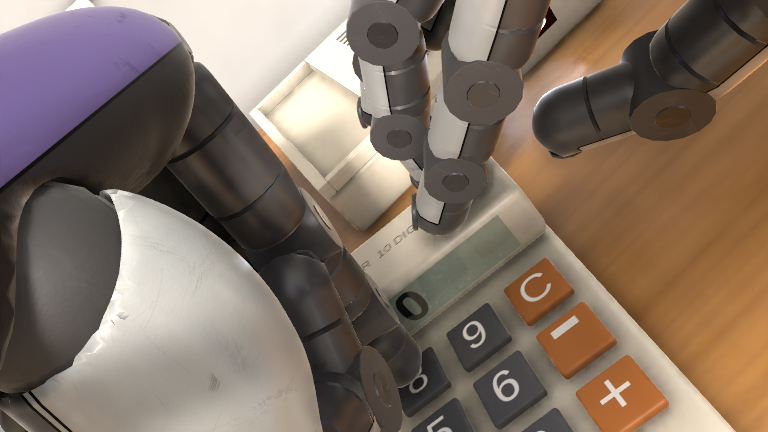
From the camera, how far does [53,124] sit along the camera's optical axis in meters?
0.131

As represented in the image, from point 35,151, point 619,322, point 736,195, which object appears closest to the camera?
point 35,151

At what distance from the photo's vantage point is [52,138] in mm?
129

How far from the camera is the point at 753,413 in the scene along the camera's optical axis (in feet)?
0.763

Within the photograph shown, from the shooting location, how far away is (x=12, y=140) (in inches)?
4.74

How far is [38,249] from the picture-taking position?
0.115 m

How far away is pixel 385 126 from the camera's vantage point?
295 mm

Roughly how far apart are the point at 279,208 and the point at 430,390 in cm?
11.1

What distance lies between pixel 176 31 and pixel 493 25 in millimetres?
98

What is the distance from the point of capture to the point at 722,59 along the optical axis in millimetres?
224

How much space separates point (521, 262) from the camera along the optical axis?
1.034ft

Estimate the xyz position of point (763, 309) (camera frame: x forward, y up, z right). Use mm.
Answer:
(253, -34, 137)

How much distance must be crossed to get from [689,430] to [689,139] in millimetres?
153

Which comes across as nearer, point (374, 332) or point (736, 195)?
point (374, 332)

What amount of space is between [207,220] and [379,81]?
87 millimetres

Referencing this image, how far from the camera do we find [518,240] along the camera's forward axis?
31.2cm

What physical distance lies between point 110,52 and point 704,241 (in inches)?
9.28

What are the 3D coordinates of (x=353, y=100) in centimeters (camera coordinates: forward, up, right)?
(48.6, 8.0, -2.1)

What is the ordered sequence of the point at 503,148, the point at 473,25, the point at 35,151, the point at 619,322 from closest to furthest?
the point at 35,151
the point at 473,25
the point at 619,322
the point at 503,148

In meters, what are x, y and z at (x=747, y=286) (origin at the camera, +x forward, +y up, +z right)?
(0.262, -0.026, 0.136)

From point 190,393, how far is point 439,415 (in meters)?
0.171

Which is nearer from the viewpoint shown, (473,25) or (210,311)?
(210,311)

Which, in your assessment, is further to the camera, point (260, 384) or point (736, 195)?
point (736, 195)
